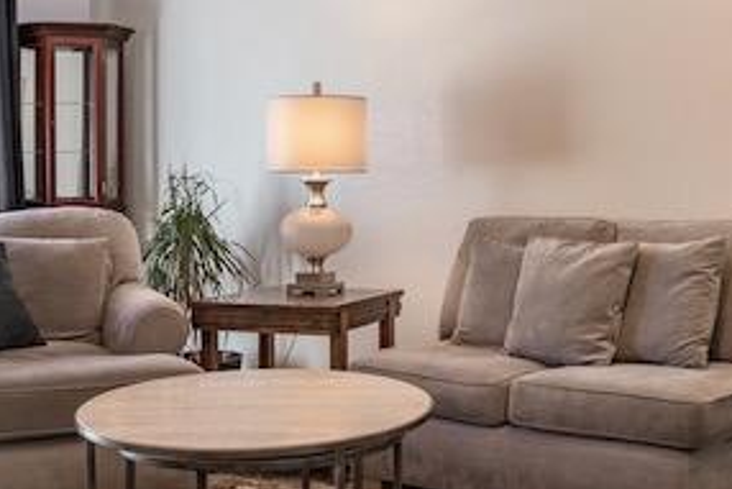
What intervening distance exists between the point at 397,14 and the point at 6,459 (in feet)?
7.31

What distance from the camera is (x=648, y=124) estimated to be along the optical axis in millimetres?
4187

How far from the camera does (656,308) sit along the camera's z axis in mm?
3789

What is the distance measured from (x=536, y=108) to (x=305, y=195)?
127cm

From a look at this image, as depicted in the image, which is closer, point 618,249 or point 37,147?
point 618,249

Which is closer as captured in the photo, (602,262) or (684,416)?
(684,416)

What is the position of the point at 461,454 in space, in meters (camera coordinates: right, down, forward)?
(0.29, 0.63, 3.81)

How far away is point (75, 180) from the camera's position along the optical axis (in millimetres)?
5862

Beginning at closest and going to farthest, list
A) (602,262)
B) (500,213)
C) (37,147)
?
(602,262) < (500,213) < (37,147)

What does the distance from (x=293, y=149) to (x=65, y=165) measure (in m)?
1.77

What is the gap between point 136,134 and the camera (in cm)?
612

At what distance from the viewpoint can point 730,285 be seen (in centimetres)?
382

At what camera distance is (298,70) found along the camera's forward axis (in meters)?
5.35

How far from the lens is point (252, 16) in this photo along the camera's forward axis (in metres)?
5.52

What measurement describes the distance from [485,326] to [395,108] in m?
1.14

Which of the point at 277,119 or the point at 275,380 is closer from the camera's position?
the point at 275,380

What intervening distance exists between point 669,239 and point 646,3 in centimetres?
83

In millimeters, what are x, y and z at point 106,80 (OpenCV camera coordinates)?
(-1191, -761, 5858)

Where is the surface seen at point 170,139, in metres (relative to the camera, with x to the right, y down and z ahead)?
(-0.91, -0.50, 5.97)

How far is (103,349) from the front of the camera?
14.7 ft

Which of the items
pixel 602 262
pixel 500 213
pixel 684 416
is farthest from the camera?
pixel 500 213

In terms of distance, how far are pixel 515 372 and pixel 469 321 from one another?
499mm

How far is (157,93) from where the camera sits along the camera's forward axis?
601 centimetres
